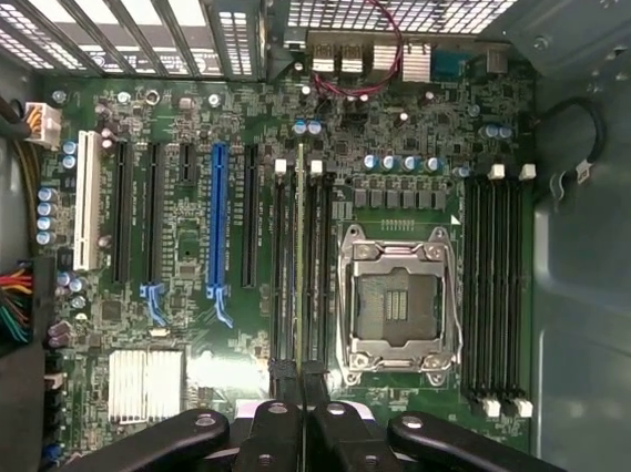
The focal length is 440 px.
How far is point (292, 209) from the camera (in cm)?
28.2
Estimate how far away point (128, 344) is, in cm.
27.8
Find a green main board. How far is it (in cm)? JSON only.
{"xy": [226, 360], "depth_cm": 27.9}
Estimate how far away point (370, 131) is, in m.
0.286
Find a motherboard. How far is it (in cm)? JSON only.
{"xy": [236, 227], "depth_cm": 28.2}
